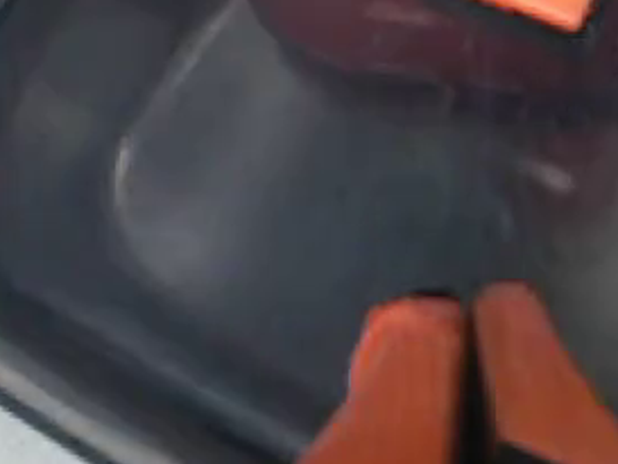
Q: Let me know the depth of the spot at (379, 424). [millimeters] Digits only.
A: 91
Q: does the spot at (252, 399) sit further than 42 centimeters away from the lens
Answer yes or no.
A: No
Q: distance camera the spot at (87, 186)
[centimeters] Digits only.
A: 22.3
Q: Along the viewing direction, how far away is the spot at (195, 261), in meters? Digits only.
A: 0.219
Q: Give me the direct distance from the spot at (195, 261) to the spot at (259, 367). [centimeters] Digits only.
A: 2.4
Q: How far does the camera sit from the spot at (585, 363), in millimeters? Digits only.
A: 198
